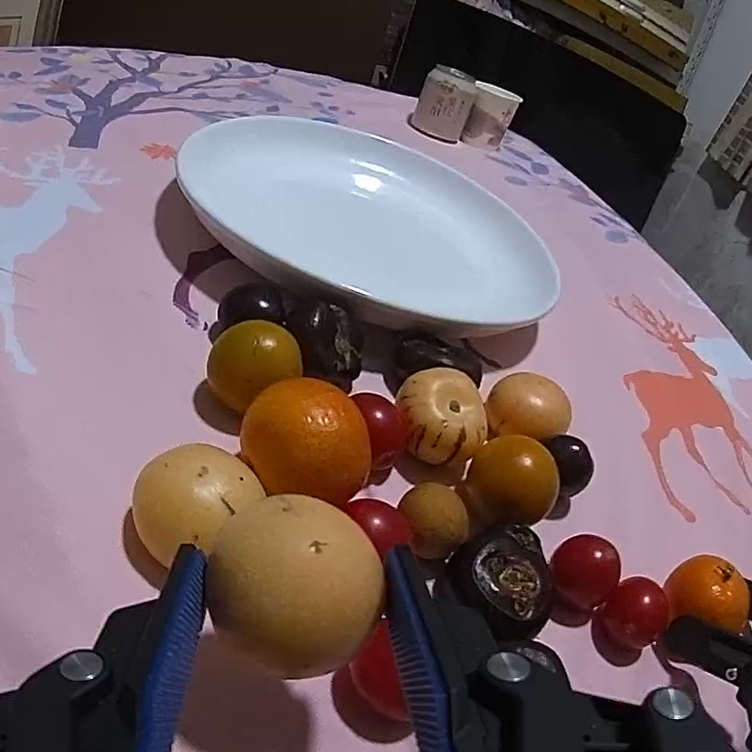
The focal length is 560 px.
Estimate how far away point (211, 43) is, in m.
1.174
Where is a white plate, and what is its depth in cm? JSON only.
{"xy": [318, 206], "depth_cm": 36.7}
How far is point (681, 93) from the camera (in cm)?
131.4
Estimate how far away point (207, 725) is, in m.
0.138
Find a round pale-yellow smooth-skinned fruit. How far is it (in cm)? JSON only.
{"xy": [293, 577], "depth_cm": 10.3}
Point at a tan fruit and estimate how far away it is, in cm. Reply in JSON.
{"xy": [440, 403], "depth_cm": 21.8}
